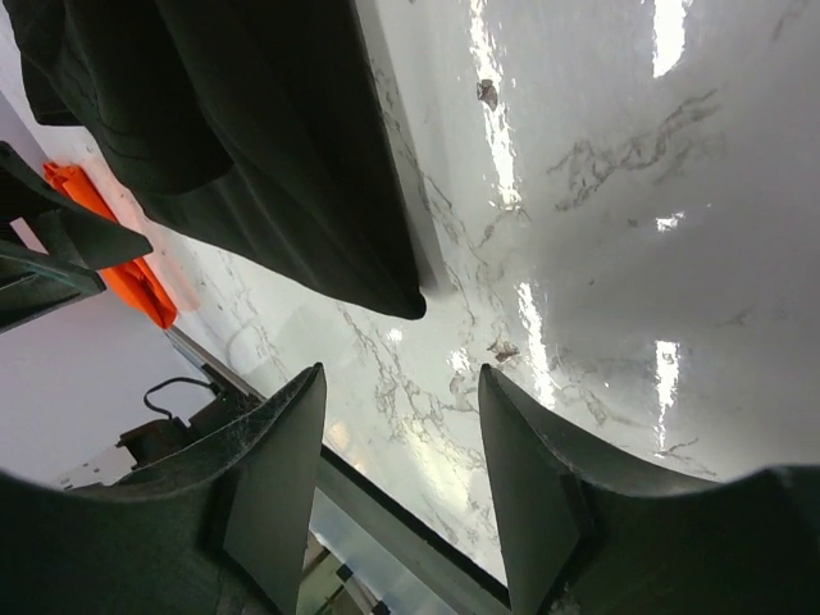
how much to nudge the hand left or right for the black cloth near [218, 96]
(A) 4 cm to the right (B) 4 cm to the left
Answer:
(B)
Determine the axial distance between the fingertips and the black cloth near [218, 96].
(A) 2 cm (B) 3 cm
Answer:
(B)
